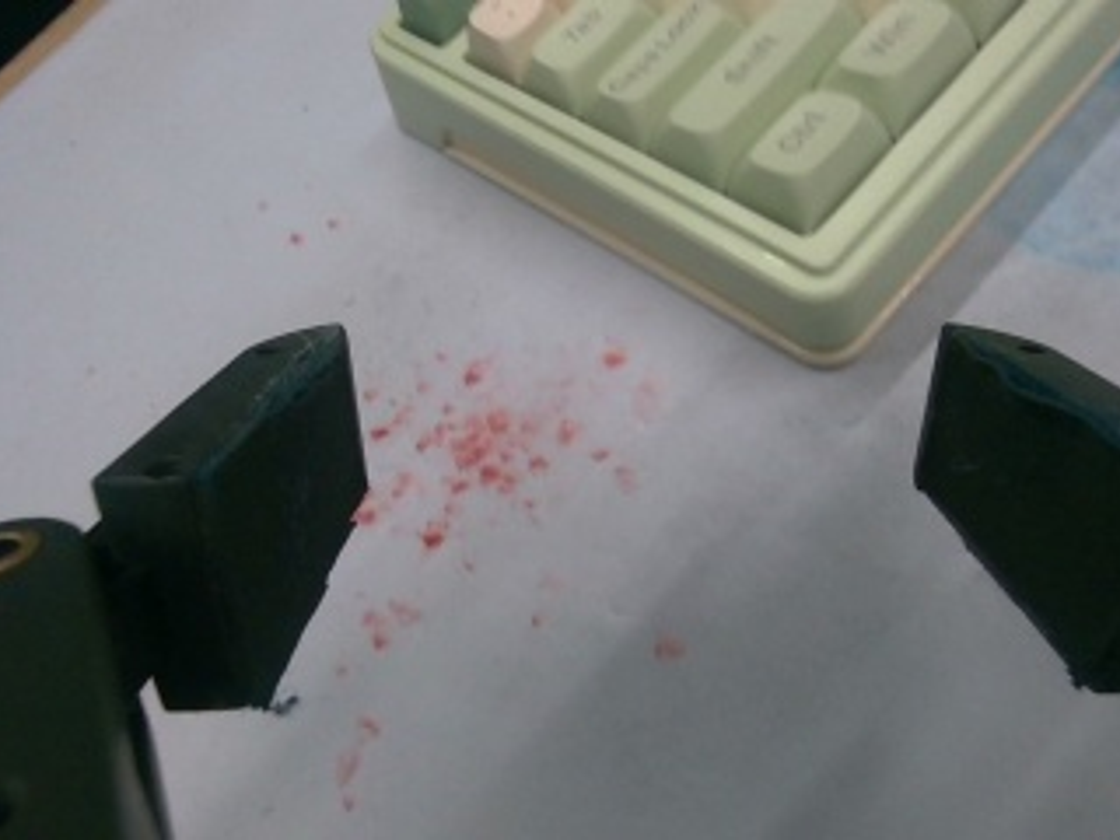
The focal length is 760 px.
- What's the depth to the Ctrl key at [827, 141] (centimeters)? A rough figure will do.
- 12 cm
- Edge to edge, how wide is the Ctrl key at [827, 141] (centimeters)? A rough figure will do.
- 2 cm
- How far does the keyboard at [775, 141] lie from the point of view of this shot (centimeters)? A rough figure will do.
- 12 cm
